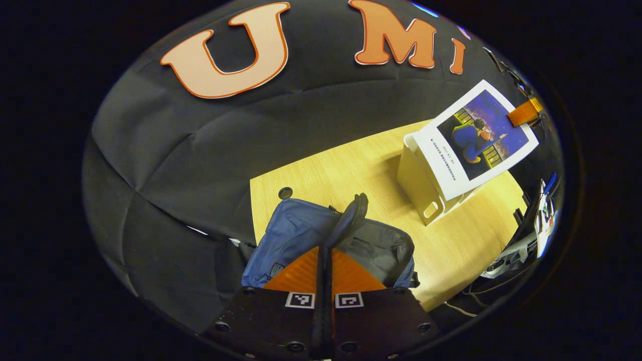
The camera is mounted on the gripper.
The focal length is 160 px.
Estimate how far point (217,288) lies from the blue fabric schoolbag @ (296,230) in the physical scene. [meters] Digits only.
0.450

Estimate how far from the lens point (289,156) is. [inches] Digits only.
25.5

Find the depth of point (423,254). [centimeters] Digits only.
35.5

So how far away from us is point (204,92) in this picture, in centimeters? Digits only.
26.8

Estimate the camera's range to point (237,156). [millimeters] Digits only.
536

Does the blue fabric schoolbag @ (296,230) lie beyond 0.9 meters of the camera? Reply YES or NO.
NO

